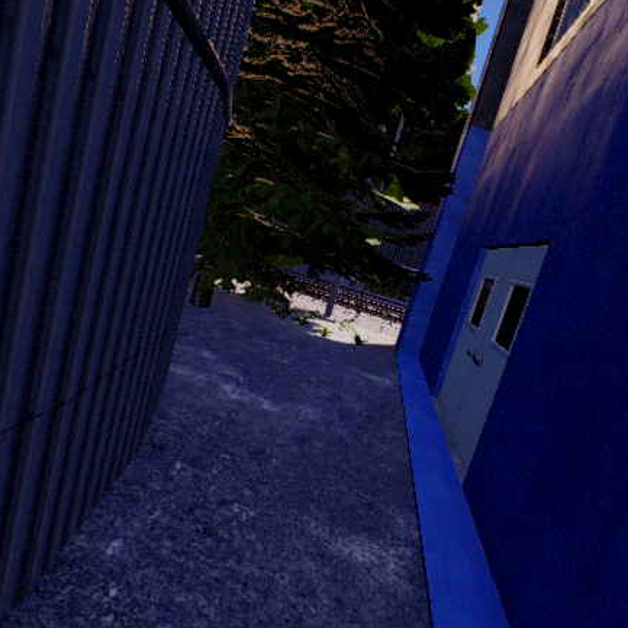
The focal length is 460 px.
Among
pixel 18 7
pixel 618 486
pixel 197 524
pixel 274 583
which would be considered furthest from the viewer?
pixel 197 524

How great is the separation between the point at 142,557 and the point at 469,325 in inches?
206

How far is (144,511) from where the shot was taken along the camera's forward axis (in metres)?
3.05

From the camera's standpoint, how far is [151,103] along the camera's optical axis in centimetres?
219

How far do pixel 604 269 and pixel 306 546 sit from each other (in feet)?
8.80

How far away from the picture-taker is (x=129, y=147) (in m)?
2.09

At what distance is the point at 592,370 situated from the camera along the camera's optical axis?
2623 millimetres

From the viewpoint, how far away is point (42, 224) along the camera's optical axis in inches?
66.7

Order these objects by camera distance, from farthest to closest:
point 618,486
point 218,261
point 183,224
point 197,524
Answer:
1. point 218,261
2. point 183,224
3. point 197,524
4. point 618,486

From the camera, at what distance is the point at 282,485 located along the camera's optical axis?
3750mm

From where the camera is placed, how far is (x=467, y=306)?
23.3ft

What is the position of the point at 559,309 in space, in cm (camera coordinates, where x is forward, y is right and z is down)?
(337, 188, -3)

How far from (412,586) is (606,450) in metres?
1.54

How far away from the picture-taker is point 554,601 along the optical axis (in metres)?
2.29

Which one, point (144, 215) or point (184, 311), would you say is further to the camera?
point (184, 311)

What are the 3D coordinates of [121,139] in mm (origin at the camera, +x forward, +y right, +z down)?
(1988, -766, -698)

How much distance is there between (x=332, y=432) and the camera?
504cm

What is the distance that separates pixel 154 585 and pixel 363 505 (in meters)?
1.77

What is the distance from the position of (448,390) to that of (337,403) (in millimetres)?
1844

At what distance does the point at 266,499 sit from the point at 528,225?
380 centimetres

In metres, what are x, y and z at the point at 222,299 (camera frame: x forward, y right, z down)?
(10.91, -2.03, -0.30)

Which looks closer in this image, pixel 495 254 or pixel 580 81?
pixel 580 81

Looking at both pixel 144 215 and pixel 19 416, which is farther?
pixel 144 215
